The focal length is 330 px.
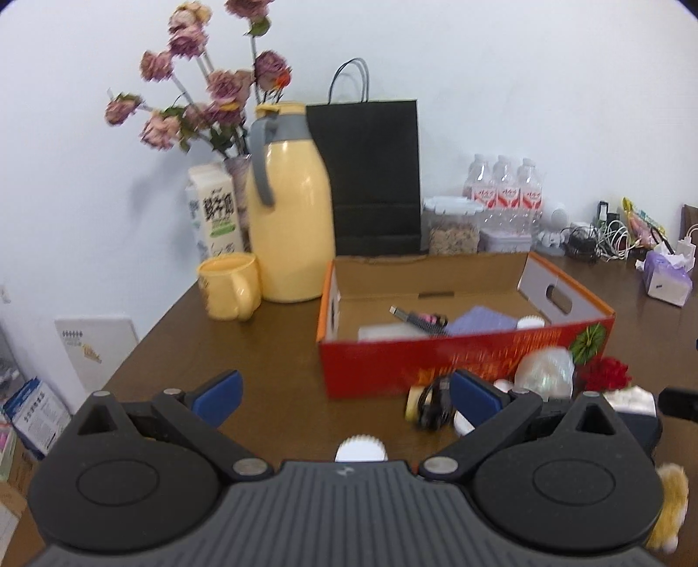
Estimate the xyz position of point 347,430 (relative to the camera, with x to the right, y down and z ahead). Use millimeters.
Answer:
(1, 124, 273)

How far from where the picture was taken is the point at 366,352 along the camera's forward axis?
281mm

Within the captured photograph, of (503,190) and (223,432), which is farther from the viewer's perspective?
(503,190)

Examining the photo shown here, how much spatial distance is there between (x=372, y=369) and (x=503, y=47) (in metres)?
0.785

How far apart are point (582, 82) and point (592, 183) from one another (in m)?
0.288

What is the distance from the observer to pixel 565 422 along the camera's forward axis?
6.9cm

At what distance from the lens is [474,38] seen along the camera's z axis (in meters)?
0.544

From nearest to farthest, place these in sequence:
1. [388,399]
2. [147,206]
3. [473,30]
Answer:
[388,399]
[473,30]
[147,206]

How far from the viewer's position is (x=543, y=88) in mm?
582

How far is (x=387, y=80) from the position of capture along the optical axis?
60.1 cm

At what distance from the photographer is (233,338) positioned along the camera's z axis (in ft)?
1.410

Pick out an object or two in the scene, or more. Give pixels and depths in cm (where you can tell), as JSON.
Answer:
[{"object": "pink tie", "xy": [434, 319]}, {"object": "open red cardboard box", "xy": [458, 362]}, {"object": "small white-capped bottle", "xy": [360, 449], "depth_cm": 23.1}, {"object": "yellow thermos", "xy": [289, 222], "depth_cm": 47.4}, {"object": "purple pouch", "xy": [480, 322], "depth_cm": 40.9}, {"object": "milk carton", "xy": [213, 218], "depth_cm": 54.6}]

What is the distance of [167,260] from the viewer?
76.7 centimetres

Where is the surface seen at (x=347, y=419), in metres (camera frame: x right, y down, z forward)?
(0.001, 0.119, 0.286)

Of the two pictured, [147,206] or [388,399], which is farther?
[147,206]

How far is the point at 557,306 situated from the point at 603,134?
0.653m

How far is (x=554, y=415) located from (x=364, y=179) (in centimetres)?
56.9

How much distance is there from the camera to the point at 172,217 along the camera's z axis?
72.1 centimetres
